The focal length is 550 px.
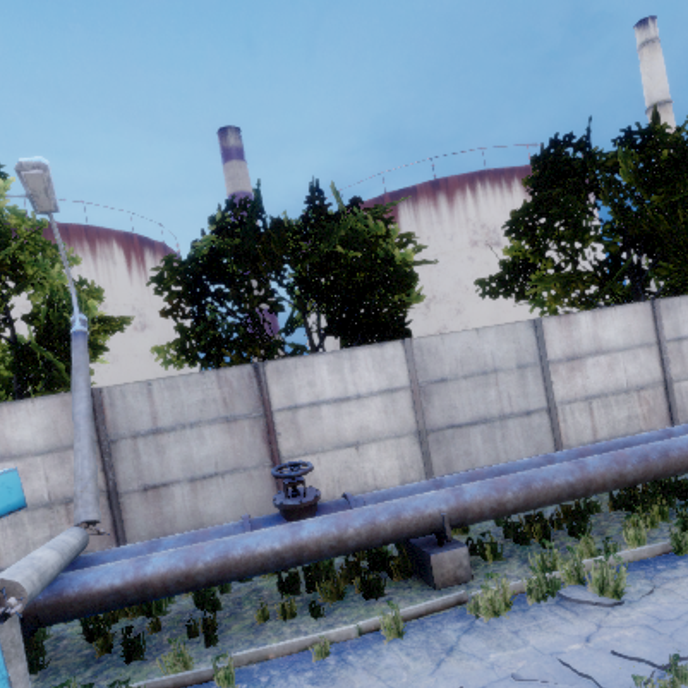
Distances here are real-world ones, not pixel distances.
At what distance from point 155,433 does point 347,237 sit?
7.00 metres

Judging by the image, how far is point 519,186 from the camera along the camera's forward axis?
82998mm

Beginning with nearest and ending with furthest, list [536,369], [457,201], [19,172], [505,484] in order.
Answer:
[505,484], [19,172], [536,369], [457,201]

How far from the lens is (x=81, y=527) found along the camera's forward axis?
25.5 ft

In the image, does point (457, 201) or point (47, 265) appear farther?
point (457, 201)

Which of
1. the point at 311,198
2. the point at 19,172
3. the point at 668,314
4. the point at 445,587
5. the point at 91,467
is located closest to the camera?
the point at 445,587

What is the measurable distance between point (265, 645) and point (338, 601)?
1.40 meters

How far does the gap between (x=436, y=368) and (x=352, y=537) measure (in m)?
4.70

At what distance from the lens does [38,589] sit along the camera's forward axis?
17.6ft

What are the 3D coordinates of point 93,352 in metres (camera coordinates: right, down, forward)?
(-6.61, 0.28, 14.41)

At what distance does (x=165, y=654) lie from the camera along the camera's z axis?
21.8 feet

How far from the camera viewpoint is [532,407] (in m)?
11.3

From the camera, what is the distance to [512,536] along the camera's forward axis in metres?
9.13

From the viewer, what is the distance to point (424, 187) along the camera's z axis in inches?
3252

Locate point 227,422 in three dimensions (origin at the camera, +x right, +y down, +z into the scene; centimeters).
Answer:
(-214, 148, 991)

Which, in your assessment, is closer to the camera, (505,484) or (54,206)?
(505,484)

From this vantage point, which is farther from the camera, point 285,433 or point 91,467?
point 285,433

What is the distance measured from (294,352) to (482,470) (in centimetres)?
963

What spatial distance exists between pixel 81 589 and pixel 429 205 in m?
80.8

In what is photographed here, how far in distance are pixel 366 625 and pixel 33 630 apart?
4126 mm

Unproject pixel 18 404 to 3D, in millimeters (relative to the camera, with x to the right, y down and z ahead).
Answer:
(-5532, 1047, 9157)

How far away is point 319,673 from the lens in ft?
18.2

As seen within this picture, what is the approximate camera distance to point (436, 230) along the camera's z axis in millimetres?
81829
